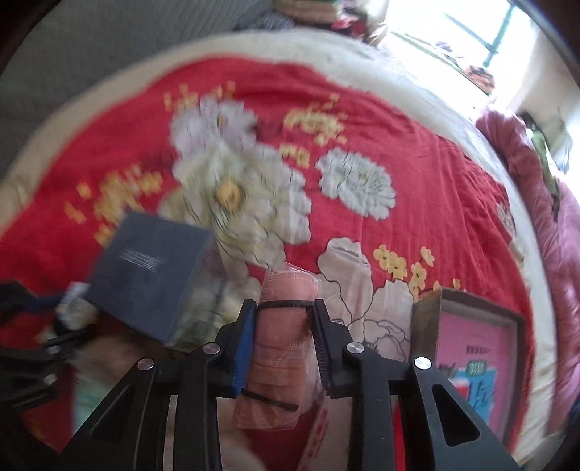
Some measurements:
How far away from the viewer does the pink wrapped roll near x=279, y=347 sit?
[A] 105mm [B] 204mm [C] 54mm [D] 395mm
[A] 105mm
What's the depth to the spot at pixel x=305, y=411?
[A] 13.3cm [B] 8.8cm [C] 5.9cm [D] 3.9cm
[A] 13.3cm
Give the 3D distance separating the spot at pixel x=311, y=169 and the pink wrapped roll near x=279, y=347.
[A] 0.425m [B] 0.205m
[B] 0.205m
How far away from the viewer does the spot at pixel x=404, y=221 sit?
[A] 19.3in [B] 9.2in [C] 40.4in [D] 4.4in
[B] 9.2in
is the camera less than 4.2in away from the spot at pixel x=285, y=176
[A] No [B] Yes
[A] No
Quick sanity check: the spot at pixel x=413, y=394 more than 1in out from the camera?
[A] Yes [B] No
[A] Yes
